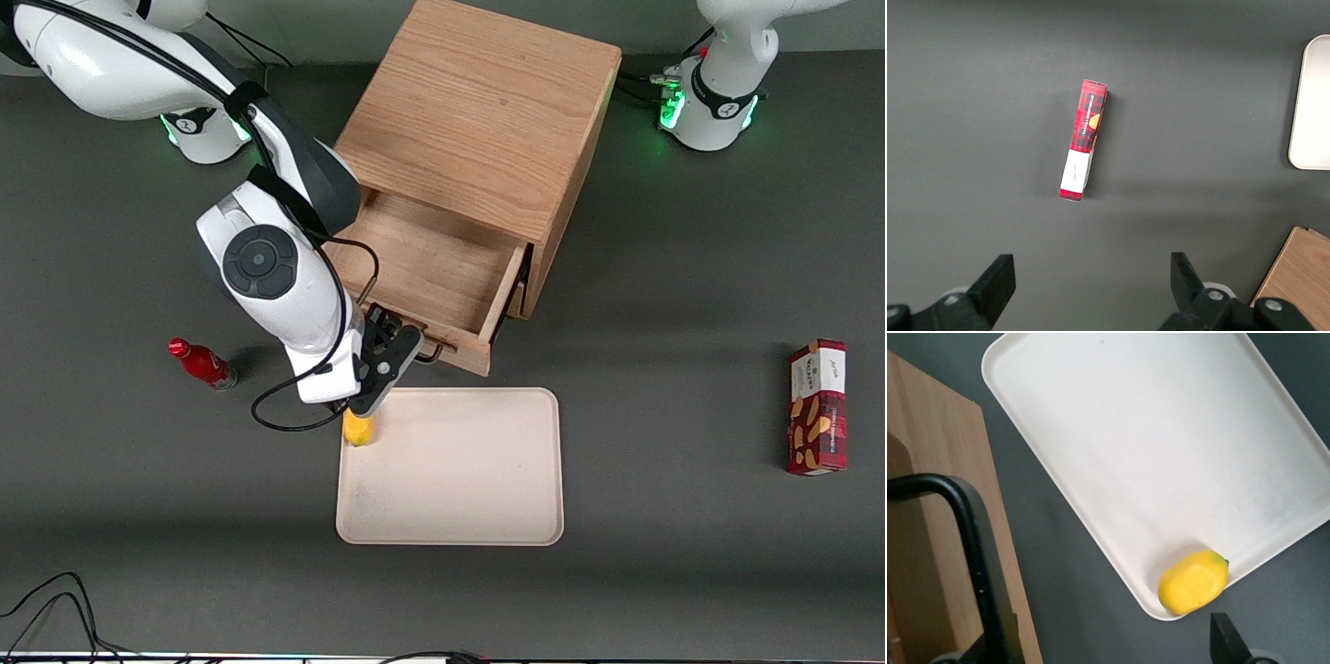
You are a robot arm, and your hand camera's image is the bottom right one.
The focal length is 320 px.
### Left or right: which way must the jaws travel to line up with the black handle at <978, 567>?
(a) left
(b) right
(a) left

